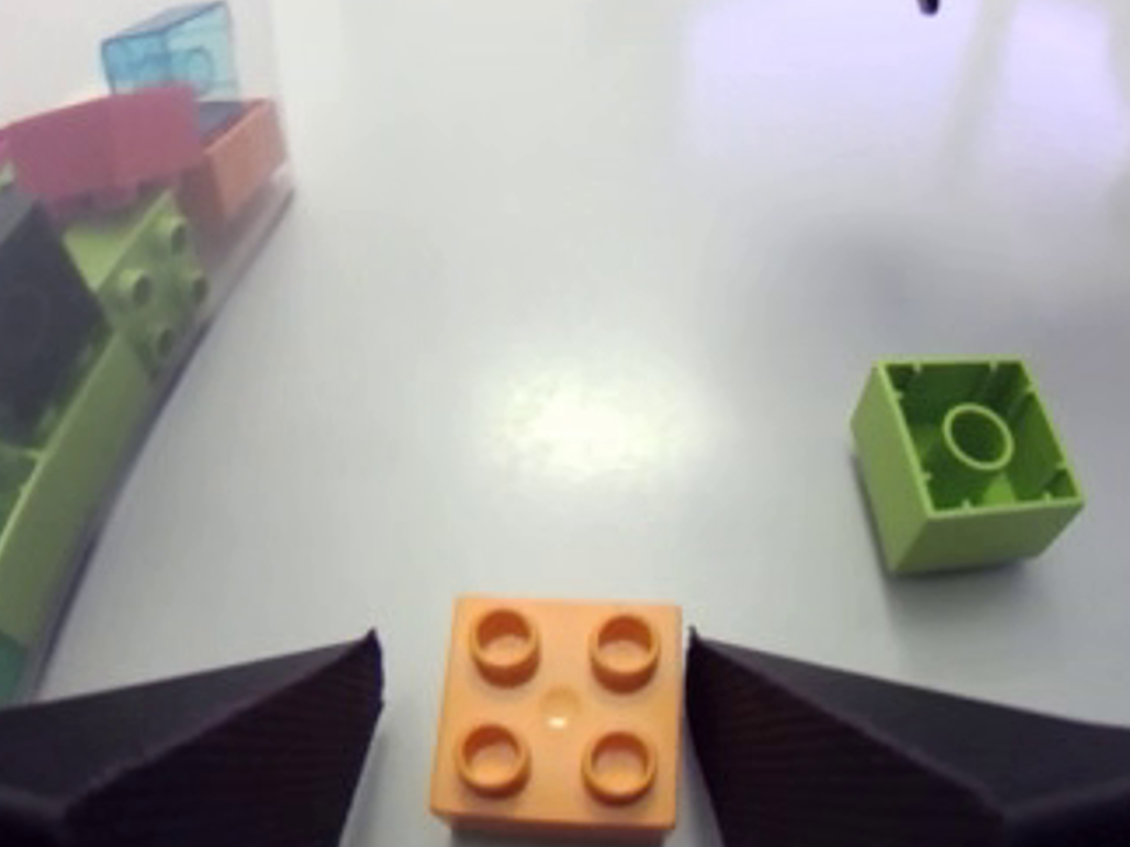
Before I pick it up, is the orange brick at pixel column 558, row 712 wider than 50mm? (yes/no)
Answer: No
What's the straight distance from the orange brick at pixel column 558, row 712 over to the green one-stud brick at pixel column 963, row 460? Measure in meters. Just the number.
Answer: 0.075
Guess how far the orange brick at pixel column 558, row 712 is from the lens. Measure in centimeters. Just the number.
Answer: 9.9
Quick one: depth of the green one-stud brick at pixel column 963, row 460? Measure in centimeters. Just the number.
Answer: 11.4
